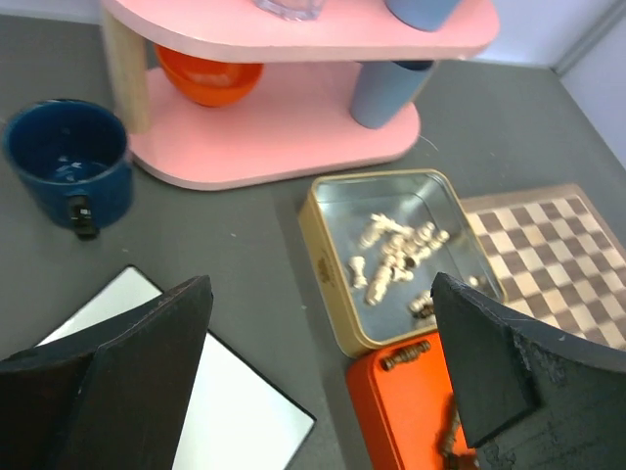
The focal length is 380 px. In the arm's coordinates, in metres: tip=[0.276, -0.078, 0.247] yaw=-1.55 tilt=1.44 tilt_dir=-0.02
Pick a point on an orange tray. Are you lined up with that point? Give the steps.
Orange tray: pixel (401, 403)
Where the gripper would land if lowered straight down: (248, 388)
Error right in the picture ≈ 0.152 m
Error up in the picture ≈ -0.003 m
Picture right, in the arm's axes = (cos(yaw), sin(yaw)) = (cos(-1.55), sin(-1.55)) = (0.021, -1.000)
Picture up, in the arm's axes = (-sin(yaw), cos(yaw)) = (1.000, 0.021)
Move = error right · picture right + error up · picture up = 0.152 · (0.021, -1.000) + (-0.003) · (1.000, 0.021) = (0.000, -0.152) m
Target = tip + move = (0.276, -0.078) + (0.000, -0.152) = (0.276, -0.230) m
Distance to move = √(0.000² + (-0.152)²) = 0.152 m
Lined up (within 0.02 m)? 0.152 ≥ 0.02, so no
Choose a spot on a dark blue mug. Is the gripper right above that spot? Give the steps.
Dark blue mug: pixel (66, 146)
Where the gripper would land if lowered straight down: (248, 388)
Error right in the picture ≈ -0.192 m
Error up in the picture ≈ 0.192 m
Picture right, in the arm's axes = (cos(yaw), sin(yaw)) = (cos(-1.55), sin(-1.55)) = (0.021, -1.000)
Picture up, in the arm's axes = (-sin(yaw), cos(yaw)) = (1.000, 0.021)
Move = error right · picture right + error up · picture up = -0.192 · (0.021, -1.000) + 0.192 · (1.000, 0.021) = (0.188, 0.196) m
Target = tip + move = (0.276, -0.078) + (0.188, 0.196) = (0.464, 0.118) m
Distance to move = √(0.188² + 0.196²) = 0.272 m
Lined up (within 0.02 m)? 0.272 ≥ 0.02, so no
